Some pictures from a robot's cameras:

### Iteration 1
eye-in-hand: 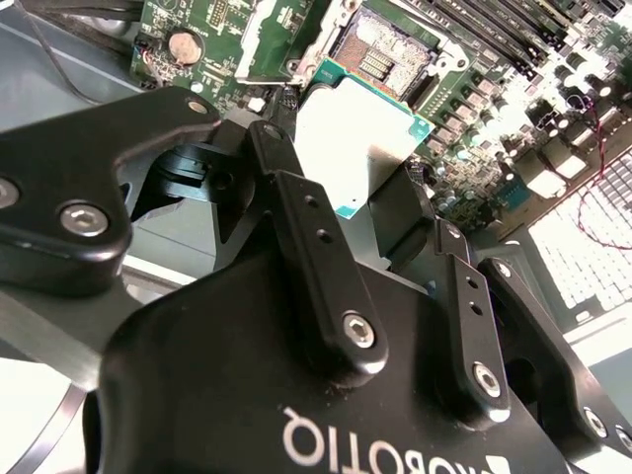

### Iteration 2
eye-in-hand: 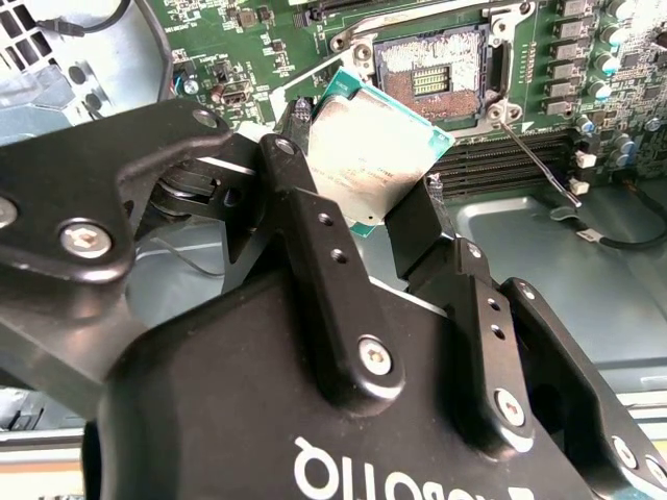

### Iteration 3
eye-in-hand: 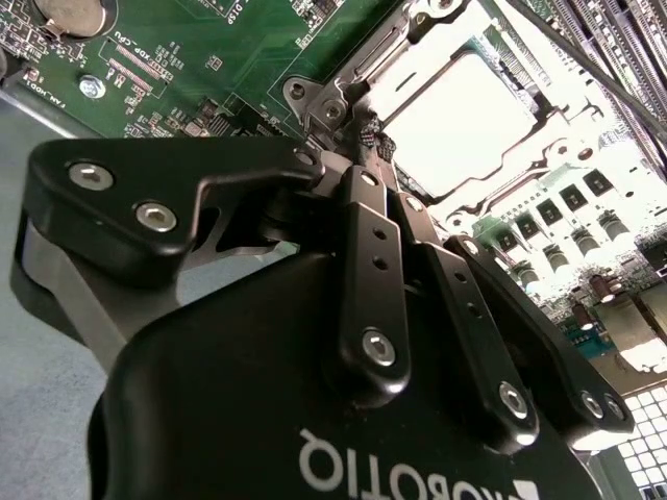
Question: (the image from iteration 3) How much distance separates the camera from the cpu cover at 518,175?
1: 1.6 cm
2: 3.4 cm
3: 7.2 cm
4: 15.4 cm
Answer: 4

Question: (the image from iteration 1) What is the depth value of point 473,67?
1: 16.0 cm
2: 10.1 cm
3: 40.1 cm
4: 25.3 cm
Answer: 4

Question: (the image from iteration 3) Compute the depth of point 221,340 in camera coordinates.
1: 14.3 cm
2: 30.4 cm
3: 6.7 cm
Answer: 3

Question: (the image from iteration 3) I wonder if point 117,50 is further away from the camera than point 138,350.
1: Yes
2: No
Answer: 1

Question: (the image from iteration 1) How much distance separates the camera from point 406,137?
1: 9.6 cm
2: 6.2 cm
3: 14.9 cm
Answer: 3

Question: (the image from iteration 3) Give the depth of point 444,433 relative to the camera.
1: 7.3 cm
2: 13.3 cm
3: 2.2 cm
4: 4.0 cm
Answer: 1

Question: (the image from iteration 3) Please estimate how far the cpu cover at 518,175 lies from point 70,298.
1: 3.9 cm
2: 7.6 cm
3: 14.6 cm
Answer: 3

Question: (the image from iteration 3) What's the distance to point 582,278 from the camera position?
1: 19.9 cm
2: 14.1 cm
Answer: 1

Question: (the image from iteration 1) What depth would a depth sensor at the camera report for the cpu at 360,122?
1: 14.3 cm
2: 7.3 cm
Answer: 1

